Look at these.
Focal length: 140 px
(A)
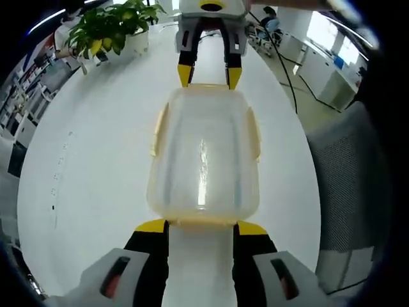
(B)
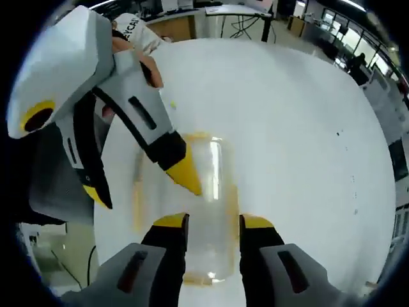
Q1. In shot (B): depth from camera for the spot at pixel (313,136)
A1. 9.0 in.

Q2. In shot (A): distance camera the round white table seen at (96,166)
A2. Looks like 7.9 in.

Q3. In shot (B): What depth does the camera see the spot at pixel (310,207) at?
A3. About 7.1 in from the camera.

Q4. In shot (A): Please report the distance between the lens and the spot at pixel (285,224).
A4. Close to 6.6 in.

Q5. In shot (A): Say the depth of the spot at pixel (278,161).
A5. Depth: 8.3 in.

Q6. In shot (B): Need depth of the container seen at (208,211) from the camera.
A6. 7.6 in from the camera.

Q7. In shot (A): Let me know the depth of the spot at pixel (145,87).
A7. About 11.4 in from the camera.

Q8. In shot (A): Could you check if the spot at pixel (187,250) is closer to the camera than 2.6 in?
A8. no

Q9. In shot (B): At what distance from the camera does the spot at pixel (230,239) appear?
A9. 6.9 in, roughly.

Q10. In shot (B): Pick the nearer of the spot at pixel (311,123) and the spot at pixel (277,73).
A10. That's the spot at pixel (311,123).

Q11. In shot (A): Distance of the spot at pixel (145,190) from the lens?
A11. Its depth is about 7.4 in.

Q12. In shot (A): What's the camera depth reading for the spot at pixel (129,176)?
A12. Roughly 7.7 in.

